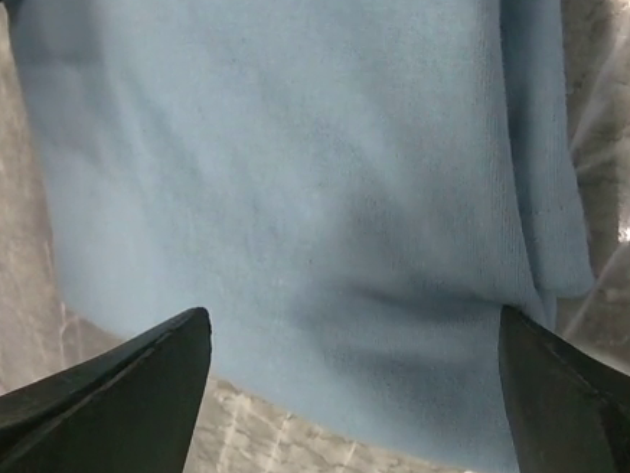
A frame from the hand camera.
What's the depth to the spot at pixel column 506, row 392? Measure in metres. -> 0.134 m
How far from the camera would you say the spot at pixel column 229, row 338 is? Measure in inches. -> 8.5 in
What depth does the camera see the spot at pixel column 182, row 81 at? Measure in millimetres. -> 193 mm
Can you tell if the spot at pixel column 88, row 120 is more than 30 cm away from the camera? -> no
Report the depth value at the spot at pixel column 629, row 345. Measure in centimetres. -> 13.3 cm
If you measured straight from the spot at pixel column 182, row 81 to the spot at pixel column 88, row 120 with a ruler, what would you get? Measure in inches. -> 3.0 in
